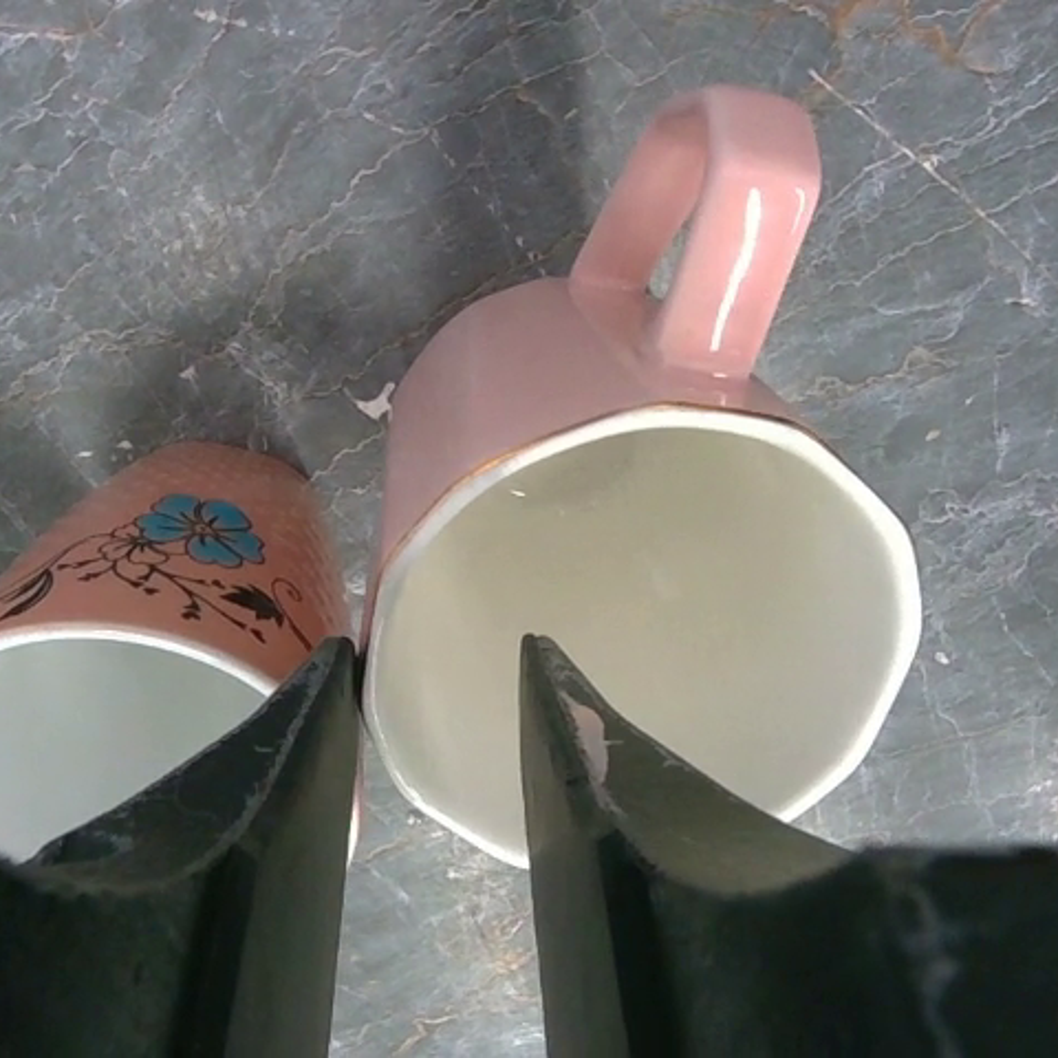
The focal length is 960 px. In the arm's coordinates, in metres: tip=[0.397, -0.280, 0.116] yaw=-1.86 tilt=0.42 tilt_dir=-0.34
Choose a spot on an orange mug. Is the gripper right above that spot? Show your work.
Orange mug: pixel (60, 732)
Spot straight below the gripper: (436, 617)
Error right in the picture: about -0.080 m
Error up in the picture: about -0.047 m
Picture right, in the arm's axes = (cos(yaw), sin(yaw)) = (cos(-1.86), sin(-1.86)) = (-0.285, -0.958)
Picture up, in the arm's axes = (-sin(yaw), cos(yaw)) = (0.958, -0.285)
Move = error right * picture right + error up * picture up = -0.080 * (-0.285, -0.958) + (-0.047) * (0.958, -0.285) = (-0.022, 0.090) m
Target = tip + move = (0.397, -0.280) + (-0.022, 0.090) = (0.375, -0.190) m
Length of the move = sqrt((-0.022)^2 + 0.090^2) = 0.093 m
Lined up (within 0.02 m)? 0.093 >= 0.02, so no
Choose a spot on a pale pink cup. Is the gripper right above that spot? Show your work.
Pale pink cup: pixel (624, 519)
Spot straight below the gripper: (436, 617)
Error right in the picture: about 0.043 m
Error up in the picture: about -0.008 m (measured parallel to the ground, though from here the point appears above the landing spot)
Picture right, in the arm's axes = (cos(yaw), sin(yaw)) = (cos(-1.86), sin(-1.86)) = (-0.285, -0.958)
Picture up, in the arm's axes = (-sin(yaw), cos(yaw)) = (0.958, -0.285)
Move = error right * picture right + error up * picture up = 0.043 * (-0.285, -0.958) + (-0.008) * (0.958, -0.285) = (-0.020, -0.039) m
Target = tip + move = (0.397, -0.280) + (-0.020, -0.039) = (0.377, -0.319) m
Length of the move = sqrt((-0.020)^2 + (-0.039)^2) = 0.044 m
Lined up (within 0.02 m)? 0.044 >= 0.02, so no
